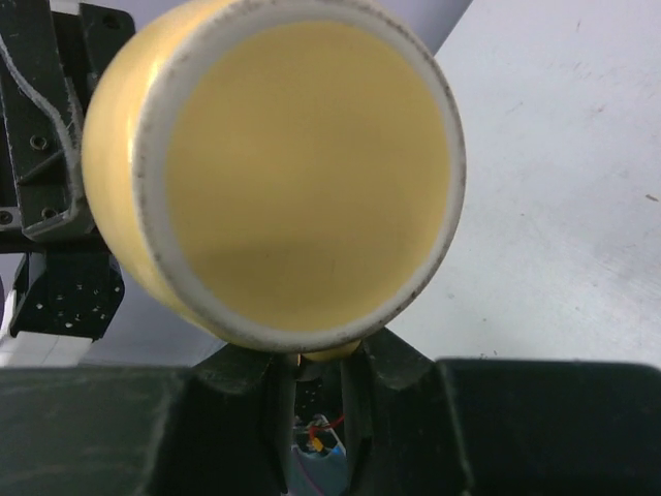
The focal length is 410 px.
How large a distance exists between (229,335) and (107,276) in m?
0.241

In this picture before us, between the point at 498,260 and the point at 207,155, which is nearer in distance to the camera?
the point at 207,155

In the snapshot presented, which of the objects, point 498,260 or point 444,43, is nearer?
point 498,260

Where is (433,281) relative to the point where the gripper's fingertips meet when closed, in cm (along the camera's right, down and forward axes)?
(14.1, 2.7, 38.8)

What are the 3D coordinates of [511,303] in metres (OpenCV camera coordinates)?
(0.209, 0.065, 0.462)

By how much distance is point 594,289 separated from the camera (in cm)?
41.2

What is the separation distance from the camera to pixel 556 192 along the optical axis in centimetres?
46.7

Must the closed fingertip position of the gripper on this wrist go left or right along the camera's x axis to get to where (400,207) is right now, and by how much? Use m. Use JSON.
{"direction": "right", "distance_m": 0.017}

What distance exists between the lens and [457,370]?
34 mm

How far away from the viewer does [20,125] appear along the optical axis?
0.537 feet

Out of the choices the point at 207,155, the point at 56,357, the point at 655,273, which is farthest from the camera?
the point at 655,273

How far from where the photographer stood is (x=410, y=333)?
0.535 metres

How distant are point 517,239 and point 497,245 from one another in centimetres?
2.5

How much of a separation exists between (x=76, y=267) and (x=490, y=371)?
291mm

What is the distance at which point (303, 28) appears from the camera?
0.218ft

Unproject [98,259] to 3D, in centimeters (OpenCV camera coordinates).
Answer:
(-15.2, 0.9, 26.8)

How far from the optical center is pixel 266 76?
68 mm

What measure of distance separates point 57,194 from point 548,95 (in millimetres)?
547

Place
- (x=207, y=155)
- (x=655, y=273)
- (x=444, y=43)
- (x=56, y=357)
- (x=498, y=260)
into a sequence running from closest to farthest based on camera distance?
(x=207, y=155) → (x=56, y=357) → (x=655, y=273) → (x=498, y=260) → (x=444, y=43)

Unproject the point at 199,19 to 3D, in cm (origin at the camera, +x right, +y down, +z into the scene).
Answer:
(-2.0, -3.6, 6.4)

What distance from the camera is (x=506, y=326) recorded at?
45.8 cm

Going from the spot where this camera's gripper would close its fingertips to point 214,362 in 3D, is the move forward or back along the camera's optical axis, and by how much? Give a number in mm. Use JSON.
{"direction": "back", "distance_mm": 68}

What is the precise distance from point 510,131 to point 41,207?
527mm

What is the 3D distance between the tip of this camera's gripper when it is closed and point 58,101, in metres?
0.132

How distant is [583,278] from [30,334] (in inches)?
19.51

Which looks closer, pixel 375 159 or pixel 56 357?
pixel 375 159

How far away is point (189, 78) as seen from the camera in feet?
0.210
